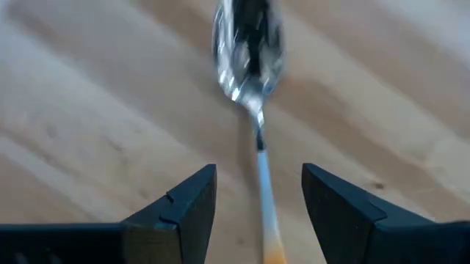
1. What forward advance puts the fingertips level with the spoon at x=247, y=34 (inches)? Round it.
1 in.
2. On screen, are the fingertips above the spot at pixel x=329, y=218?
Yes.
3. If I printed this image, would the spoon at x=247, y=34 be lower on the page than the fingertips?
No.
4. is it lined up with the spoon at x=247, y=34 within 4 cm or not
No.
